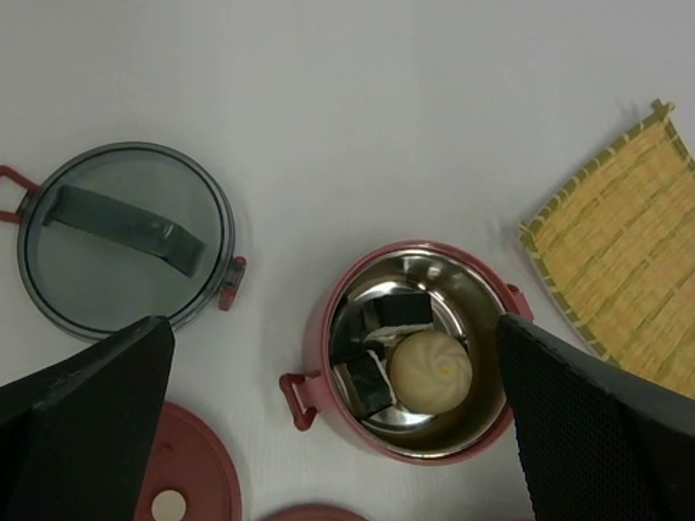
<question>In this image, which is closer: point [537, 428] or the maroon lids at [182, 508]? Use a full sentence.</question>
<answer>Of point [537, 428] and the maroon lids at [182, 508], the camera is closer to point [537, 428].</answer>
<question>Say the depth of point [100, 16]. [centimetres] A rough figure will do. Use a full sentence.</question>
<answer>The distance between the lens and point [100, 16] is 43 cm.</answer>
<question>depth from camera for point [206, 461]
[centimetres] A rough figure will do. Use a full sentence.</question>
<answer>Point [206, 461] has a depth from the camera of 36 cm.</answer>
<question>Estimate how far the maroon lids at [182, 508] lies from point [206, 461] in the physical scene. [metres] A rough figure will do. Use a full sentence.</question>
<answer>The direct distance between point [206, 461] and the maroon lids at [182, 508] works out to 0.03 m.</answer>
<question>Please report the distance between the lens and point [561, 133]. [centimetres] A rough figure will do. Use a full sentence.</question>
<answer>The camera sees point [561, 133] at a depth of 52 cm.</answer>
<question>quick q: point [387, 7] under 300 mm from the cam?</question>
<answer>No</answer>
